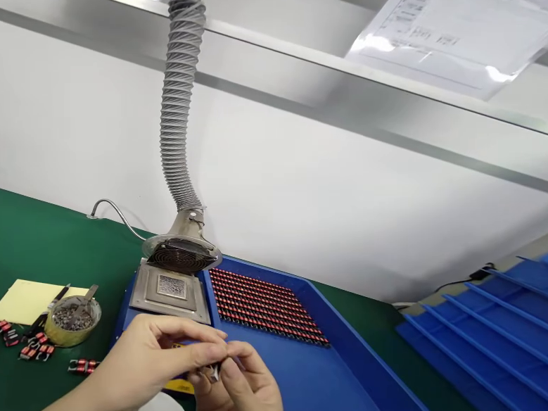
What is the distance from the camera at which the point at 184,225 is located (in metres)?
0.519

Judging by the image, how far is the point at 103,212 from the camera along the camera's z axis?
67.3 cm

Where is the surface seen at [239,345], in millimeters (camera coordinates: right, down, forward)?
(-26, 163, 200)

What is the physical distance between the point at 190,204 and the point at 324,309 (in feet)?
1.749

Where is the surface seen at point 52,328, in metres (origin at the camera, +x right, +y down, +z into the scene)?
(-0.302, 0.252, 0.216)

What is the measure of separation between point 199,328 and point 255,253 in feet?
2.560

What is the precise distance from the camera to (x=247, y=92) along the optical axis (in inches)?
25.61

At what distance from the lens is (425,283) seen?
3.938 ft

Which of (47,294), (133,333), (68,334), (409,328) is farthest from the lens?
(409,328)

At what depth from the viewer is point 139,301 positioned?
12.32 inches

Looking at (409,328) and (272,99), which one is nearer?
(272,99)

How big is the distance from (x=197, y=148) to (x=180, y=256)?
448mm

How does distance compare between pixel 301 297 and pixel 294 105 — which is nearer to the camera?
pixel 294 105

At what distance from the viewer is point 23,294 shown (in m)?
0.240

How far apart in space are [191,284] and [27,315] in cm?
30.8

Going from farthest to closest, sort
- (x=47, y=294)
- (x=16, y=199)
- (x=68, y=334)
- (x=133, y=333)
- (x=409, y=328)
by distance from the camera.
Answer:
1. (x=409, y=328)
2. (x=16, y=199)
3. (x=47, y=294)
4. (x=68, y=334)
5. (x=133, y=333)

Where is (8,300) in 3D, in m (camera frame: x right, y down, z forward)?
(-0.422, 0.224, 0.215)

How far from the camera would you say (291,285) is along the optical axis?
830 mm

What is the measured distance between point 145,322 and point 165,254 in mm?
279

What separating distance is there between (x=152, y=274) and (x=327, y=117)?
695 mm

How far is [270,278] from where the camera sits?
2.648ft

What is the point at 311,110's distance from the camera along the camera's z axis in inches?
28.66

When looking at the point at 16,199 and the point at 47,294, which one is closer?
the point at 47,294
